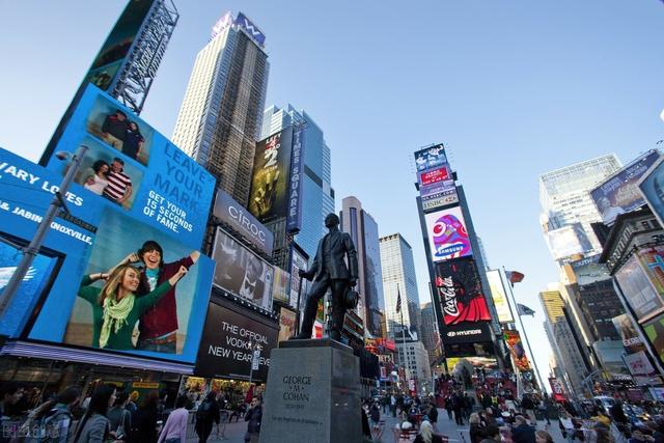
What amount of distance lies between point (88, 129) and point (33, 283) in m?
10.5

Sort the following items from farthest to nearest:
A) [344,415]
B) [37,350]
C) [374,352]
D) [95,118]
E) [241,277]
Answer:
[374,352], [241,277], [95,118], [37,350], [344,415]

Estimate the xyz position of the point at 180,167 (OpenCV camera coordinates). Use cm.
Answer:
(-1348, -478, 2717)

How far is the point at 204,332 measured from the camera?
27.8 meters

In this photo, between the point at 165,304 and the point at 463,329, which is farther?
the point at 463,329

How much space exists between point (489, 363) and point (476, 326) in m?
7.00

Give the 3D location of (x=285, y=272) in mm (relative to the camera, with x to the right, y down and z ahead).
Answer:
(-6945, 7648, 46094)

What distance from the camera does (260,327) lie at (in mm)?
35500

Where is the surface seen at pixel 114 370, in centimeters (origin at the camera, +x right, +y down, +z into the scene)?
(-1428, 981, 2012)

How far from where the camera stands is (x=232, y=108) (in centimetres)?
7450

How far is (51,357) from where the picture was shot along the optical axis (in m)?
15.4

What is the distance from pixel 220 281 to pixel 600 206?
5367 centimetres

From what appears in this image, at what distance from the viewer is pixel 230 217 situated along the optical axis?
3503 cm

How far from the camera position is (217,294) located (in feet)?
98.5

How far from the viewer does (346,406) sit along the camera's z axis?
515cm

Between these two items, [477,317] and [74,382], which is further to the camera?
[477,317]

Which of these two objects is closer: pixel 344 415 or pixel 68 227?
pixel 344 415

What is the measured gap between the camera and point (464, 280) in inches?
1598

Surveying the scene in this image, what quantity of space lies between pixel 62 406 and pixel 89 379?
18884 millimetres

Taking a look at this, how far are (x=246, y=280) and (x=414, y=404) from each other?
2094 cm

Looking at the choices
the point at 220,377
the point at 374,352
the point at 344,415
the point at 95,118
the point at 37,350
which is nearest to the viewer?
the point at 344,415

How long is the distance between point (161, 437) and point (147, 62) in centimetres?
3480

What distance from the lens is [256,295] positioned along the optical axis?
118 ft
